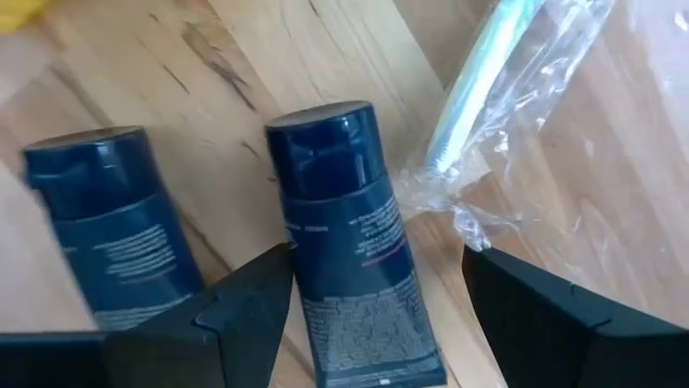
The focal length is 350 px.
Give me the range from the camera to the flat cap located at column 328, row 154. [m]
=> About 0.084 meters
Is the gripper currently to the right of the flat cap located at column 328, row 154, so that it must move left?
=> Yes
